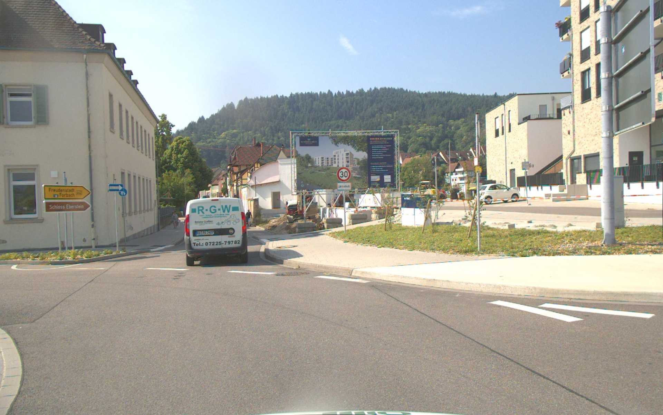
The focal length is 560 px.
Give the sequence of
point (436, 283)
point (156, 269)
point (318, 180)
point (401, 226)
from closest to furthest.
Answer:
point (436, 283), point (156, 269), point (401, 226), point (318, 180)

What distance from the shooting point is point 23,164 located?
25.0 m

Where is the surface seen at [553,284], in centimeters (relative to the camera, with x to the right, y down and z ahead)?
(345, 122, 890)

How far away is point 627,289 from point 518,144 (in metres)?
57.8

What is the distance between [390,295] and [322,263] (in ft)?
14.3

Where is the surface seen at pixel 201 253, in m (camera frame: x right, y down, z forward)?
(-3.69, 1.28, 15.20)

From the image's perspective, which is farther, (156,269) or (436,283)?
(156,269)

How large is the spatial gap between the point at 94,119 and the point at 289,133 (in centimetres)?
1092

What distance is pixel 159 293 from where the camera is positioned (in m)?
9.91

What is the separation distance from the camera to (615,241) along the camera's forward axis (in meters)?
13.5

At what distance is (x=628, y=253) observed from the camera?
1236 cm

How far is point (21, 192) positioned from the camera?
27792mm

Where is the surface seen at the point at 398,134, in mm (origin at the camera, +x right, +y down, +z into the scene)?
(3757, -4042, 33895)

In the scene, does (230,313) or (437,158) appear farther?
(437,158)

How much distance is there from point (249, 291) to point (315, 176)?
76.6ft

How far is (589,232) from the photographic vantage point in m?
14.8

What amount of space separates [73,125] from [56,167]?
2.00m

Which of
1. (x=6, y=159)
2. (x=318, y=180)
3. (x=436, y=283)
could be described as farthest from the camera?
(x=318, y=180)

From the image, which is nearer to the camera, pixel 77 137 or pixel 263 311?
pixel 263 311

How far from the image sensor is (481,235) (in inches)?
633

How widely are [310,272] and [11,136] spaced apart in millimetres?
19021

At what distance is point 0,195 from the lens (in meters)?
24.8

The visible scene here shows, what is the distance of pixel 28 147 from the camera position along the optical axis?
2506 cm
